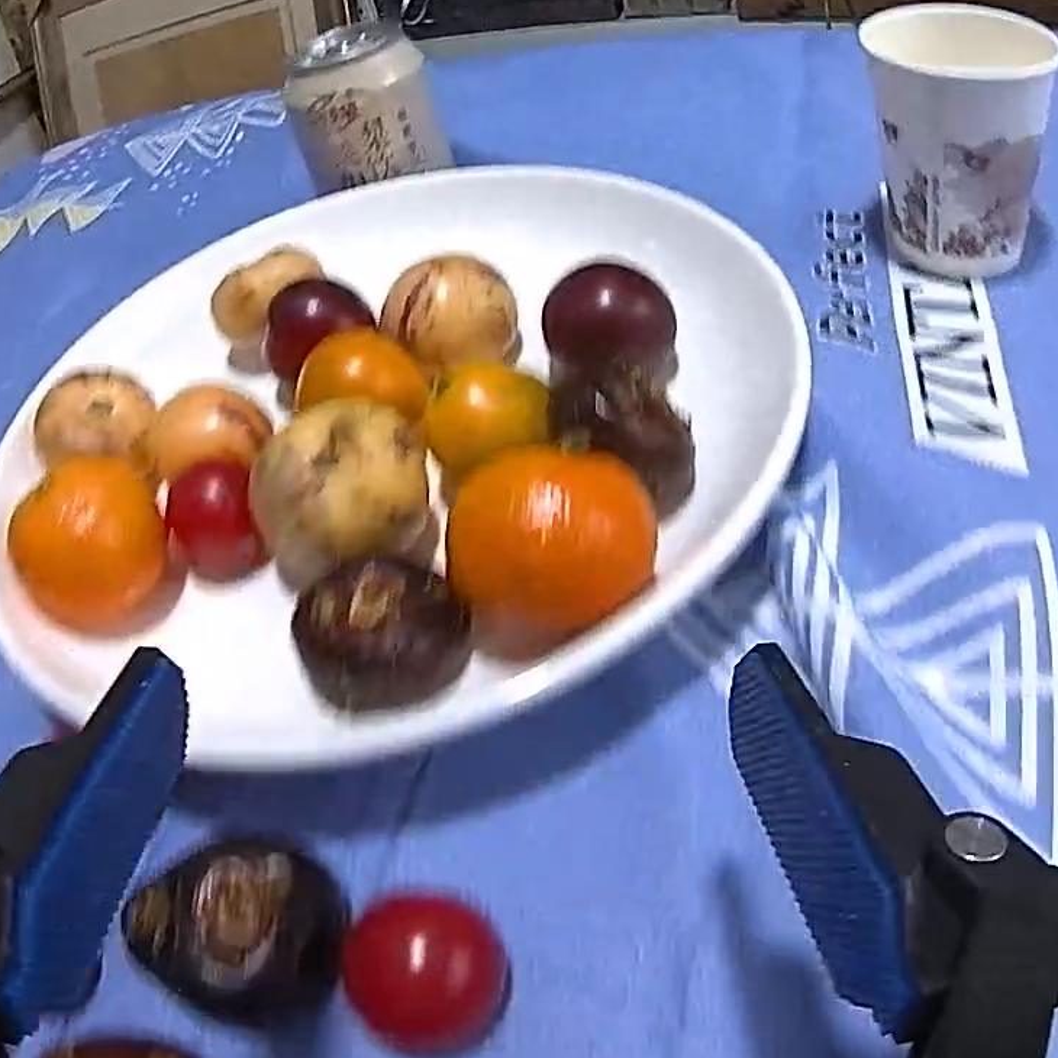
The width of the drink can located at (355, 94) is 5.9 centimeters.
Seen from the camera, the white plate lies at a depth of 23.9 centimeters.
